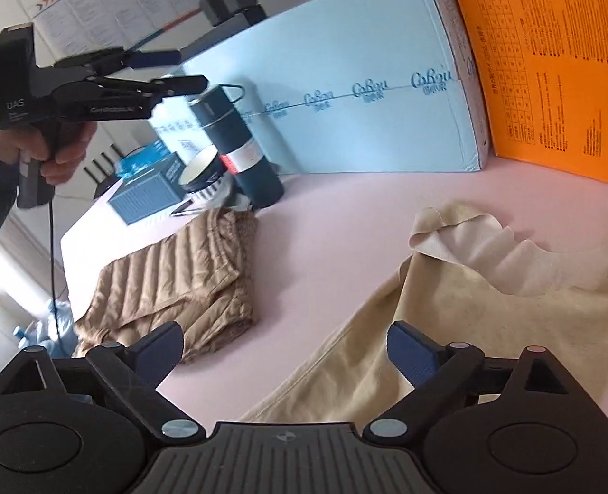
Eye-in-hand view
Question: Determine the distance from the surface at x=231, y=118 to the surface at x=310, y=203. (in inches) Leave out the unit.
Answer: 7.6

Question: What's the depth to the surface at x=231, y=118? (in inches) Leave out the unit.
Answer: 21.2

Question: The surface at x=299, y=70 is how far from the camera? (in inches) Leave out the unit.
Answer: 18.5

Question: Tell me how much more distant the surface at x=310, y=203 is than the surface at x=245, y=358. (in inches) Leave out the unit.
Answer: 6.9

Question: Give the depth of the surface at x=338, y=392 relative to the camera. (in inches) Leave out the unit.
Answer: 12.8

Question: Does the surface at x=183, y=369 lie farther from the camera than the surface at x=449, y=70? Return a boolean.
Answer: true

